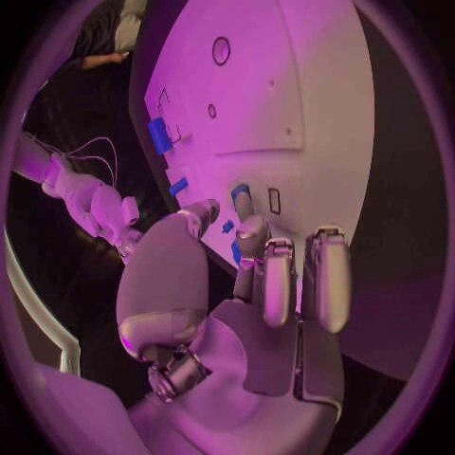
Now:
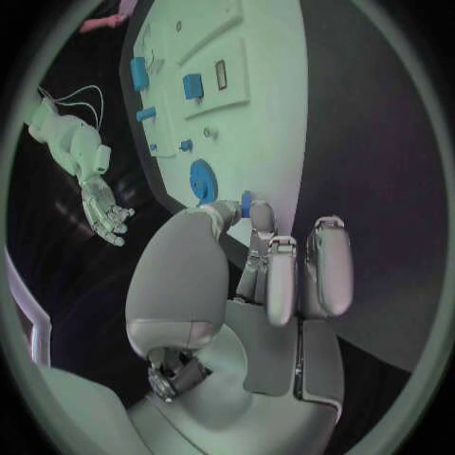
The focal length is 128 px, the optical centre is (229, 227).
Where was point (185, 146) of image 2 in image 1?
[227, 229]
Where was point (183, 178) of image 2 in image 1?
[220, 240]
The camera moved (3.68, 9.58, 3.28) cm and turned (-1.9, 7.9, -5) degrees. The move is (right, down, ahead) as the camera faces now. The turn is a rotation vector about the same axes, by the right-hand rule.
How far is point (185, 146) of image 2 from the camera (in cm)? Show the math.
Match in image 1: (227, 229)
Lens distortion: too large to triangulate
Estimated depth ≈ 18.1 cm
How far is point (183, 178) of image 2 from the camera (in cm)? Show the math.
Match in image 1: (220, 240)
Lens distortion: too large to triangulate
Estimated depth ≈ 26.4 cm
